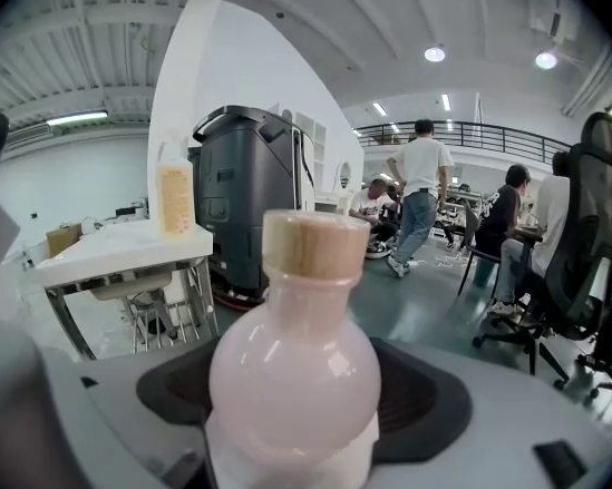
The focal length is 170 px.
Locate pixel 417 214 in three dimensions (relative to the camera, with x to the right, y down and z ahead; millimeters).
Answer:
(990, -276, 1354)

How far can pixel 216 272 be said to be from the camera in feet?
2.90

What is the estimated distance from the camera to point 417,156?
1.29 m

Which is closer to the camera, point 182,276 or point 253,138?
point 253,138

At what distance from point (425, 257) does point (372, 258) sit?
1091 millimetres

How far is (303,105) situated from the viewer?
7.104 feet

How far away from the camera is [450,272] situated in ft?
5.83

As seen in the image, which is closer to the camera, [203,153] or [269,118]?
[269,118]

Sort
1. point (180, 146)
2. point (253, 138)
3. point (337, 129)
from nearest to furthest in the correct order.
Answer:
point (253, 138) → point (180, 146) → point (337, 129)

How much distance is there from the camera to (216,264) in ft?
2.84

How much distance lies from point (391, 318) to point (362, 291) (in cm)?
32.6

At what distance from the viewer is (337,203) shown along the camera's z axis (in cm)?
268.0

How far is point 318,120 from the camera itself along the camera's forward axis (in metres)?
2.44

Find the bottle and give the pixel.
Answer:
[294, 379]

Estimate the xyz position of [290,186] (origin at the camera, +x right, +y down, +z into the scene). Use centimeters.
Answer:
(-8.4, -32.2, 90.7)

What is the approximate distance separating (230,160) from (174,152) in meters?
0.45

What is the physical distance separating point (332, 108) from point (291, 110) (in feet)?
4.36

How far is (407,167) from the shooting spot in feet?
4.61
